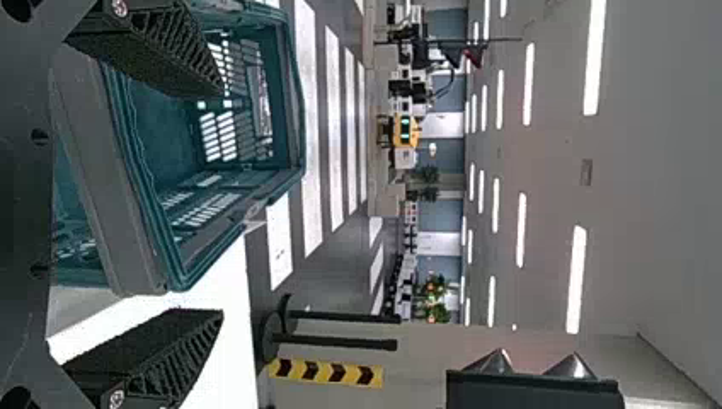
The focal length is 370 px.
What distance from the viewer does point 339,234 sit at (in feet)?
14.99

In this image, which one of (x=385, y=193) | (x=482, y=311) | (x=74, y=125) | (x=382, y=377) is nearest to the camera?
(x=74, y=125)

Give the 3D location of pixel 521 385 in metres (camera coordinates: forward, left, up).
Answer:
(1.587, -0.696, -0.794)

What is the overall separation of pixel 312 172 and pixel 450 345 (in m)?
1.89

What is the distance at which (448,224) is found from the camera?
12947 mm

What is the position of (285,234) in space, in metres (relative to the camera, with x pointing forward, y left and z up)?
(2.831, 0.581, -0.242)

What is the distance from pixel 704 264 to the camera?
2.19 meters

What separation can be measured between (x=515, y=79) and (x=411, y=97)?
2680mm

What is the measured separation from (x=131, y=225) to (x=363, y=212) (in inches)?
234.13

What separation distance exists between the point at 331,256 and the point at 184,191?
3.78 meters

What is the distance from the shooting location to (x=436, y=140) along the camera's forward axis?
509.71 inches

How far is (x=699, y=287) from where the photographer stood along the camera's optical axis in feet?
7.29

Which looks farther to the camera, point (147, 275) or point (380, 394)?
point (380, 394)

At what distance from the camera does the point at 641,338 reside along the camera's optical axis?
2.77 meters

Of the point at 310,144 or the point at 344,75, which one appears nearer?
the point at 310,144

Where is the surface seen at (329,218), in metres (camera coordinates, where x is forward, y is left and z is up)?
(4.068, 0.348, -0.178)

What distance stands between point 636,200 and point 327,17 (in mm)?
3355

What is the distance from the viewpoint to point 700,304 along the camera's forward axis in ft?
7.21

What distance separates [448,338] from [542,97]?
13.036 ft

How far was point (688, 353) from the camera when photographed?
2295 millimetres

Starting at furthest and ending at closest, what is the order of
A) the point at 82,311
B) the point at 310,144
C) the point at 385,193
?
the point at 385,193
the point at 310,144
the point at 82,311

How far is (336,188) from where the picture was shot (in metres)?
4.32

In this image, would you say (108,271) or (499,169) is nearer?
(108,271)
